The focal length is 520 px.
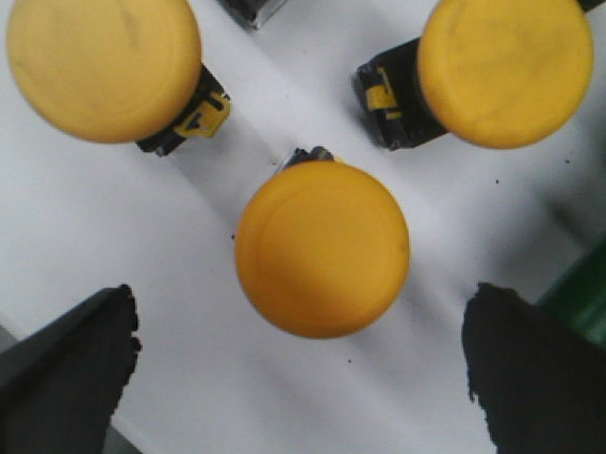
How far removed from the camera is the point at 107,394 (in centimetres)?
10.1

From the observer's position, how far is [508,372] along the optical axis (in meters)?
0.10

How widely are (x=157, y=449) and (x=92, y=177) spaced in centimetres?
9.9

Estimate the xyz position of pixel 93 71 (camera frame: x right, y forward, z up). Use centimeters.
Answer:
(-4.2, 10.3, 3.1)

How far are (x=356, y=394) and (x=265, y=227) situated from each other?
0.11 m

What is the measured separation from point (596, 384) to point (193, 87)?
89 mm

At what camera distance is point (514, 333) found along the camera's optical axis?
9.7 centimetres

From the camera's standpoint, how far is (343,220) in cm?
11.1

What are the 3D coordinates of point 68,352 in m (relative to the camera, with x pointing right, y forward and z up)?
(-0.037, 0.085, -0.020)

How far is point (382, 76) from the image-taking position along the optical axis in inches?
5.81

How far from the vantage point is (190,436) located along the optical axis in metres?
0.19

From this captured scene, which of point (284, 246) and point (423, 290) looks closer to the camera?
point (284, 246)

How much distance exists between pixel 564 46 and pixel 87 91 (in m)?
0.10

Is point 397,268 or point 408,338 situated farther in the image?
point 408,338

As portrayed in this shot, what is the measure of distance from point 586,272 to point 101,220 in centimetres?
14.8

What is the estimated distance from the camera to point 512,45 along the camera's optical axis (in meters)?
0.11

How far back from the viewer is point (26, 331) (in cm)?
18.3

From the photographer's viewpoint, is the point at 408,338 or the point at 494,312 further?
the point at 408,338

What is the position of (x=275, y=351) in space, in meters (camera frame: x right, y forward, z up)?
(-0.010, 0.192, -0.045)

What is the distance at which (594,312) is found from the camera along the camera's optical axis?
0.12 m
